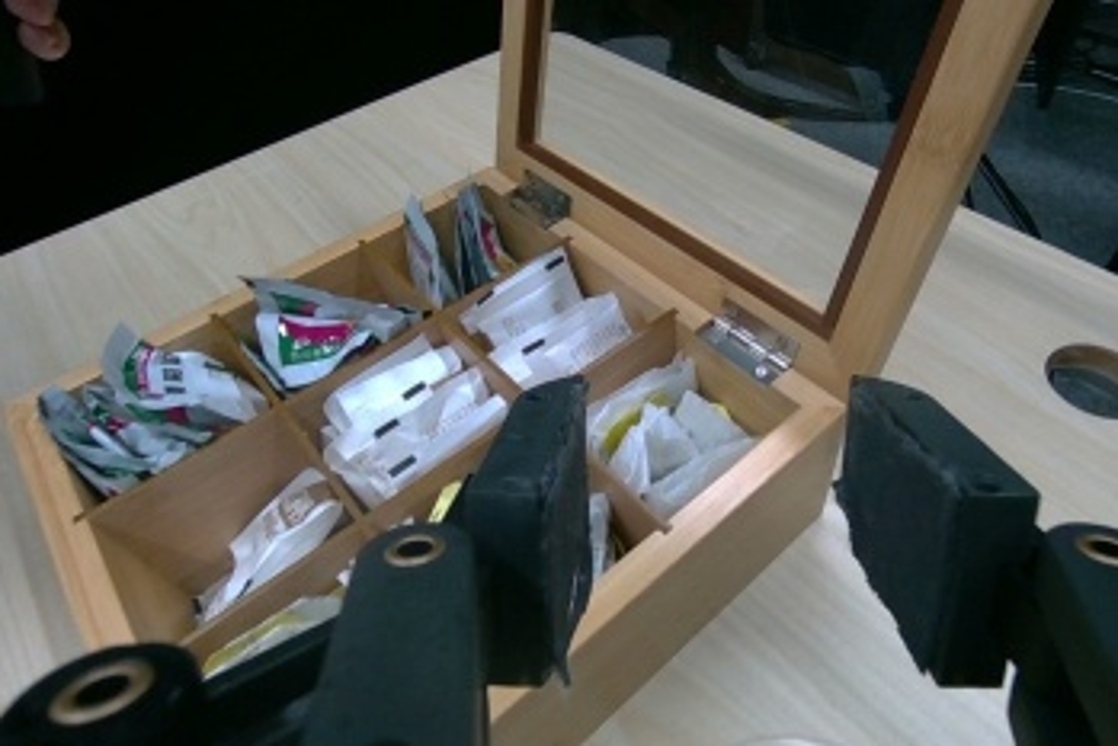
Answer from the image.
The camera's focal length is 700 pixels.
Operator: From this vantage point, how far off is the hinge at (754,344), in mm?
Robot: About 270 mm.
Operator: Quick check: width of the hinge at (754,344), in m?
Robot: About 0.020 m.
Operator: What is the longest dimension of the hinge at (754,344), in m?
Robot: About 0.037 m.
